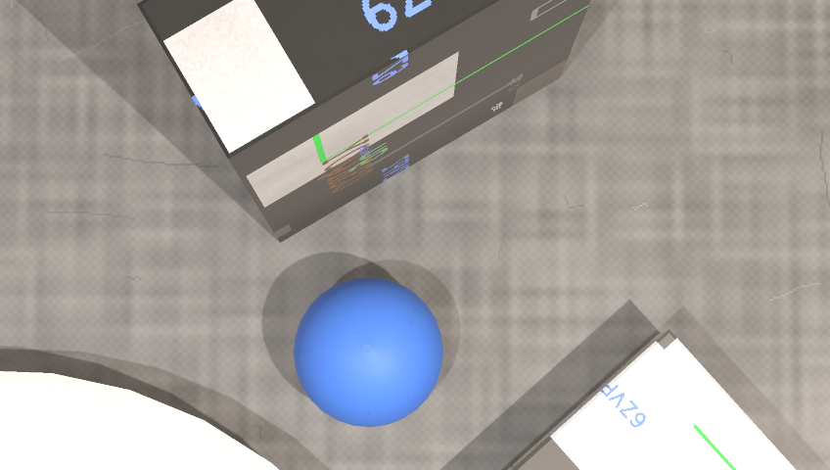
How far apart are the ball at pixel 368,352 and the point at 93,15 in real space, point to point, in millimeters? -> 130
Which one's nearer, the point at 234,456 or the point at 266,177? -> point at 266,177
distance camera the ball at pixel 368,352
Give it in millimeters. -> 557
Say the depth of the point at 716,73. Give it in millimeters. -> 605
Checking: how far is the point at 128,395 from my camera right now, in millimeters? -> 571
